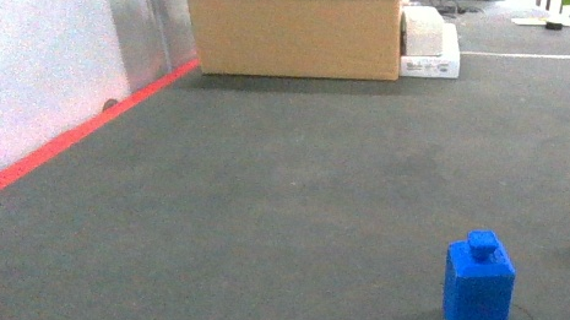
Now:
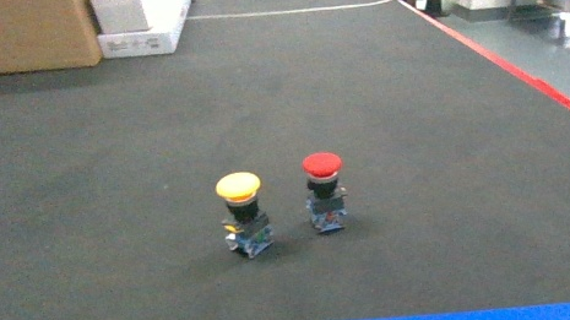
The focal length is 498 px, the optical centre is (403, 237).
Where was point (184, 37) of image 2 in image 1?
[461, 67]
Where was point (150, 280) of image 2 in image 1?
[525, 256]
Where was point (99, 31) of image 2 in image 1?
[402, 53]
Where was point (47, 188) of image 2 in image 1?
[399, 168]
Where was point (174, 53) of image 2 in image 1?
[457, 78]
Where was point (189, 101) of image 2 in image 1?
[489, 118]
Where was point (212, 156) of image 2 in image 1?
[532, 166]
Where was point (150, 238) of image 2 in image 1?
[508, 222]
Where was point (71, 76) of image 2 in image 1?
[381, 86]
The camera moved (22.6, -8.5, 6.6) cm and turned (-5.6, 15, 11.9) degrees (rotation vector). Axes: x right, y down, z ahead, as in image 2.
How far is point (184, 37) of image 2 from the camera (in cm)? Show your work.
In image 1: (461, 67)
Lens distortion: small
Without the rotation = (461, 67) rotated by (5.6, -15, -11.9) degrees = (287, 13)
Disparity in x = 287 - 184 = 103 px
Pixels from centre = 287 - 403 = -116 px
Depth = (focal length * move right - pixels from centre * move ahead) / disparity = (498 * 22.6 - (-116) * 6.6) / 103 = (11254.8 - (-765.6)) / 103 = 12020.4 / 103 = 116.7 cm
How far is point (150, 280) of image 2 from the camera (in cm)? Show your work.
In image 1: (525, 256)
Lens distortion: small
Without the rotation = (525, 256) rotated by (5.6, -15, -11.9) degrees = (389, 196)
Disparity in x = 389 - 150 = 239 px
Pixels from centre = 389 - 403 = -14 px
Depth = (focal length * move right - pixels from centre * move ahead) / disparity = (498 * 22.6 - (-14) * 6.6) / 239 = (11254.8 - (-92.4)) / 239 = 11347.2 / 239 = 47.5 cm
